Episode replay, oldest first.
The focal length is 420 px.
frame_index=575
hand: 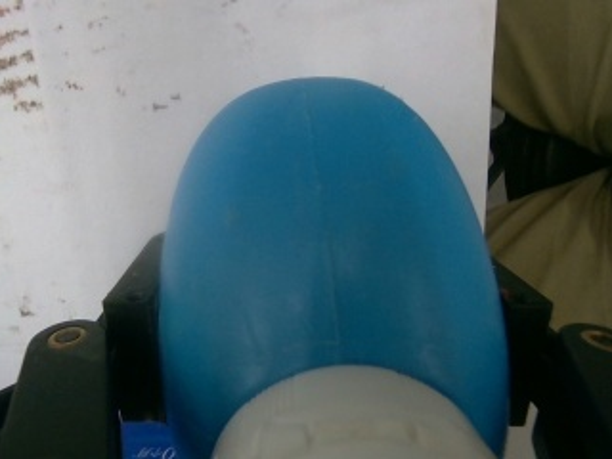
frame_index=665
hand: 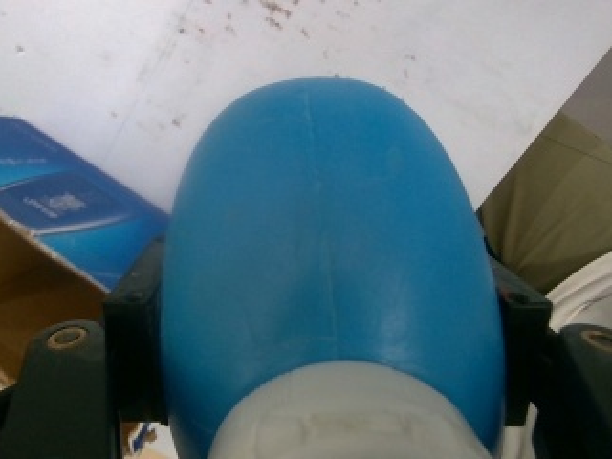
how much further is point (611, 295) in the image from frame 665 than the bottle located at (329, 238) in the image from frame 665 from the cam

The range offset of point (611, 295) in the image from frame 665 beyond the bottle located at (329, 238) in the image from frame 665 is 0.368 m.

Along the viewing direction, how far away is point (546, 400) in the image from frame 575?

The camera is separated from point (546, 400) in the image from frame 575 by 0.077 m.

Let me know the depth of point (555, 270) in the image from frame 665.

The camera is separated from point (555, 270) in the image from frame 665 by 0.487 m.

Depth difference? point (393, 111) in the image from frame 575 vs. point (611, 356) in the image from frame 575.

The distance from the camera to point (393, 111) in the image from frame 575 minus the distance to point (611, 356) in the image from frame 575 comes out to 0.020 m.

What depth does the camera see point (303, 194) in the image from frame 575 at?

Relative to the camera, point (303, 194) in the image from frame 575 sits at a depth of 0.075 m.

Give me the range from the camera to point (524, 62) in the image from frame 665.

Point (524, 62) in the image from frame 665 has a depth from the camera of 0.368 m.

